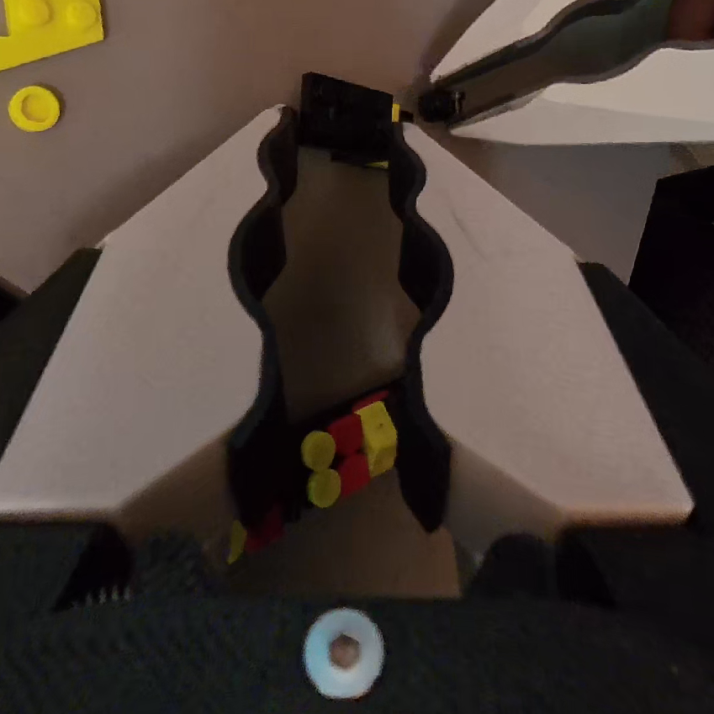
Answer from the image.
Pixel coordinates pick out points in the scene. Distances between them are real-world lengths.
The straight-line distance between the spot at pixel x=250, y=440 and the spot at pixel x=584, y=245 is 18.6 centimeters.
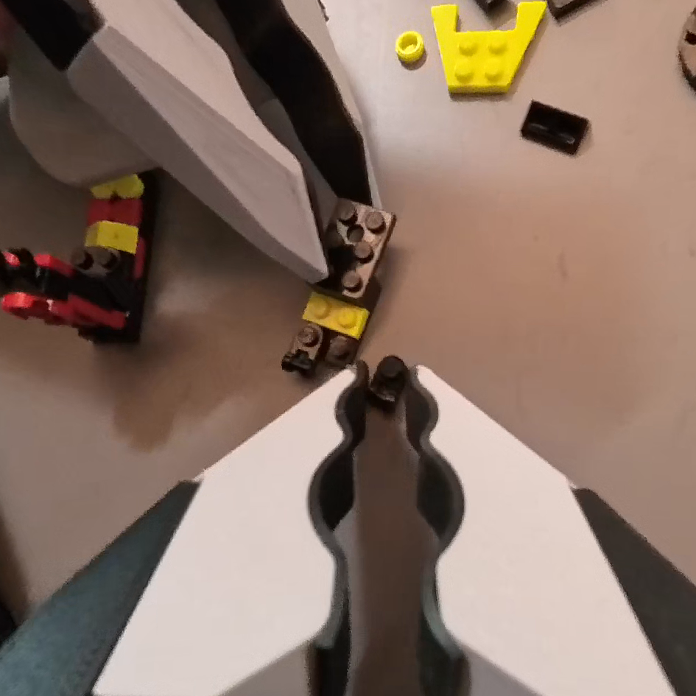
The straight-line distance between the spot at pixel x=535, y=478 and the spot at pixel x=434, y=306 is 7.6 centimeters.
